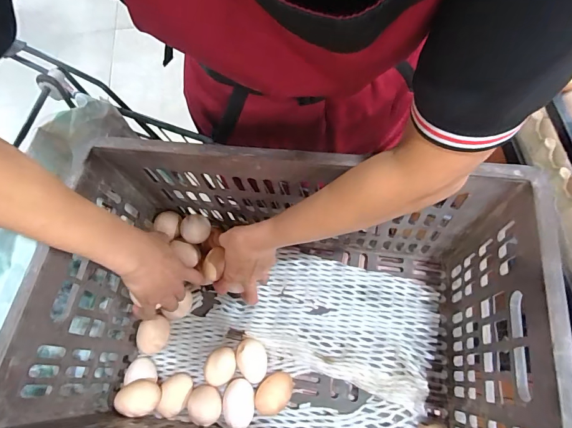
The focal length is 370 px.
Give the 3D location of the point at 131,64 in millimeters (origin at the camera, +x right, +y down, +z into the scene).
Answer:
(-667, -648, 1582)

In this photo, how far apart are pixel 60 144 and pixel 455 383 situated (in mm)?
575

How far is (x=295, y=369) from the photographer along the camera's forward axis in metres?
0.500

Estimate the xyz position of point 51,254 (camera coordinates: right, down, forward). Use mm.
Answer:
(-230, 40, 359)

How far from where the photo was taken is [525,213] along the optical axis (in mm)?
335

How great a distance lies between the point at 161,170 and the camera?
16.72 inches

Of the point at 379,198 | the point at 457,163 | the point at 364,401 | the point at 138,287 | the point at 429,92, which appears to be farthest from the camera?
the point at 364,401

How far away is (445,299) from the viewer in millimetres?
514

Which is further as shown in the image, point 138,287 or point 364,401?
point 364,401

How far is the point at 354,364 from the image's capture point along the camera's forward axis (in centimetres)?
49.1

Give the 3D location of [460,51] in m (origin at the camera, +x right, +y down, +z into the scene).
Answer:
(0.091, -0.085, 0.191)

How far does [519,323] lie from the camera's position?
1.096 ft

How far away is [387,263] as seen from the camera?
55.1 cm

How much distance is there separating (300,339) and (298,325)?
0.020 m

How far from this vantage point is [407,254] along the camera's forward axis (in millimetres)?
549

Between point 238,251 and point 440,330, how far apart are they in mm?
296

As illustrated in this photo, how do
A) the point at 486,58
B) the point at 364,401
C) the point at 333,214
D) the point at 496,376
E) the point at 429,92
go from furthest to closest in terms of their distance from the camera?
the point at 364,401, the point at 496,376, the point at 333,214, the point at 429,92, the point at 486,58

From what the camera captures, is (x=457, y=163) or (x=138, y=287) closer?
(x=457, y=163)

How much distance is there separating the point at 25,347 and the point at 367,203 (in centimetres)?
33.5

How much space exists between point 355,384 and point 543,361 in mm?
250

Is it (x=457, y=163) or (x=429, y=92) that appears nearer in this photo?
(x=429, y=92)

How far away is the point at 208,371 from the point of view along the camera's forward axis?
0.477 metres

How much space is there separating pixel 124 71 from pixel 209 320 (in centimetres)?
140.2
